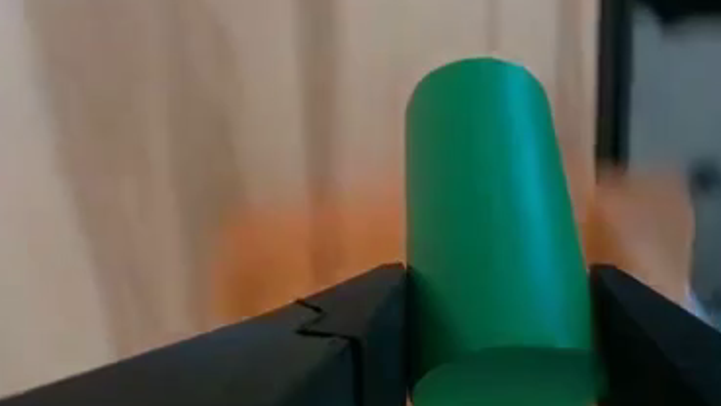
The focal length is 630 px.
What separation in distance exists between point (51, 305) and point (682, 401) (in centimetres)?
22.1

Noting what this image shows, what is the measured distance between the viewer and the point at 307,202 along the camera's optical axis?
258mm

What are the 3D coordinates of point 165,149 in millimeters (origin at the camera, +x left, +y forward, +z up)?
(69, 237, 20)

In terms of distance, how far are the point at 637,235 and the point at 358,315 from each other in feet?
0.612

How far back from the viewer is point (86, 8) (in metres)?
0.220

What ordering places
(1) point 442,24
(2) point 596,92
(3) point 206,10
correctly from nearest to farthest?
(3) point 206,10 → (1) point 442,24 → (2) point 596,92

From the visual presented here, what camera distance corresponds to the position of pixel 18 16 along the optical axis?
21.4cm

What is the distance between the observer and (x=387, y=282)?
0.099 m

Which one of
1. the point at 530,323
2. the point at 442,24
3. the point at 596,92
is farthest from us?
the point at 596,92

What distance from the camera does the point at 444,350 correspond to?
85 mm

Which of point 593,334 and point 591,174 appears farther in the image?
point 591,174

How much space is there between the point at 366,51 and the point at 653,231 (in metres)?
0.134

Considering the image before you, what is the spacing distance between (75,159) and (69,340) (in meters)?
0.066

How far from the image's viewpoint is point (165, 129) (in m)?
0.236

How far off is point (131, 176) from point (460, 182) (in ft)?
0.547

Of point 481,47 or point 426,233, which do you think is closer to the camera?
point 426,233

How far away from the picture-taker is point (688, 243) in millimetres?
244

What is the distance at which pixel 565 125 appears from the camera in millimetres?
291

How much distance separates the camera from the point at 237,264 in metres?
0.254

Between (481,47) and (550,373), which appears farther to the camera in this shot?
(481,47)

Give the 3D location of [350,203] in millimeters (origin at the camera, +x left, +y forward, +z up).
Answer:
(3, 264, 0)

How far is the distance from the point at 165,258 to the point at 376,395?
0.177 meters

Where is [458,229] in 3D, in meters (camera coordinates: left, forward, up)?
(-0.015, 0.094, -0.004)
